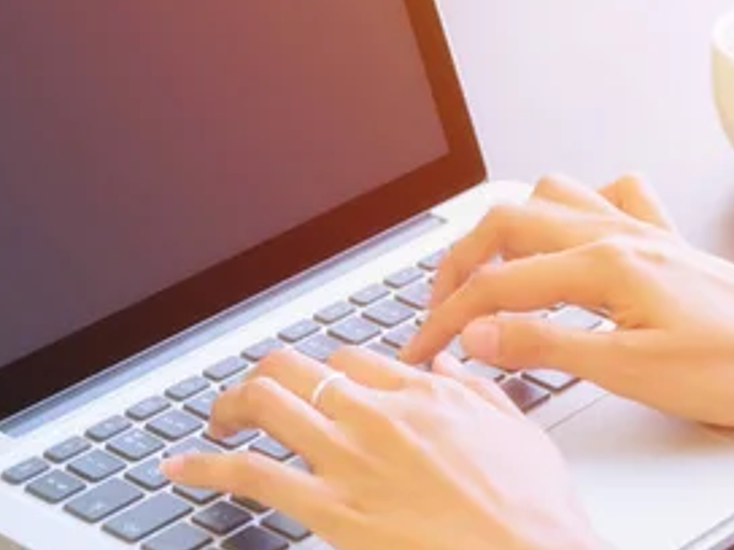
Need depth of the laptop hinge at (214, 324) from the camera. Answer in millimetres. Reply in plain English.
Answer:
The estimated depth of the laptop hinge at (214, 324) from the camera is 1149 millimetres.
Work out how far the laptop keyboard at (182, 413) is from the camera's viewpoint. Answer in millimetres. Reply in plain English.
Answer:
The z-distance from the camera to the laptop keyboard at (182, 413) is 1091 millimetres.
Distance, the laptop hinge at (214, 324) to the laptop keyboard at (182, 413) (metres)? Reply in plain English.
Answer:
The vector from the laptop hinge at (214, 324) to the laptop keyboard at (182, 413) has a length of 0.068 metres.
